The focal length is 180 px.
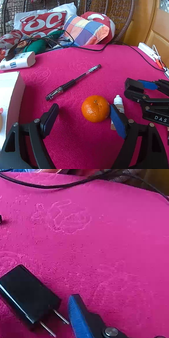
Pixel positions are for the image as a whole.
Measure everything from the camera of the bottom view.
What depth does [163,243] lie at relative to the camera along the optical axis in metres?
0.212

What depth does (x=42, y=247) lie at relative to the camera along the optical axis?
6.62 inches

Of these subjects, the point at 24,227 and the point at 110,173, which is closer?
the point at 24,227

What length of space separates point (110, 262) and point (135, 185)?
198 millimetres

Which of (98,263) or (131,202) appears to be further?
(131,202)

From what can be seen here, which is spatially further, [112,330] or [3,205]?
[3,205]

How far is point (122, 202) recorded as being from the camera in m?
0.249

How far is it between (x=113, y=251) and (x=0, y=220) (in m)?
0.122

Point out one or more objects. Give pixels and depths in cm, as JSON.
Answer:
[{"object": "black charger", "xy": [28, 296], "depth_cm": 11.3}]

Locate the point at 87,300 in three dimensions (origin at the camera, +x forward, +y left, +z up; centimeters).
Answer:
(14.4, -0.4, -3.8)

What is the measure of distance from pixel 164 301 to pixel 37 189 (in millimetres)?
207

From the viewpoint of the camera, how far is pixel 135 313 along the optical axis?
14.7 cm

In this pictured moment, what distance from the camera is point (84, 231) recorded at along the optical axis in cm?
19.4

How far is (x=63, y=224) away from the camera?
0.193m

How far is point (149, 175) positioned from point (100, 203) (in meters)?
0.456

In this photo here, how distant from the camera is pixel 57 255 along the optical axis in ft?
0.543

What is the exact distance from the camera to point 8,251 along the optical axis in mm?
155

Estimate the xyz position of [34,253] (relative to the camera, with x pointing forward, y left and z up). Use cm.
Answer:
(16.0, 4.6, 0.0)
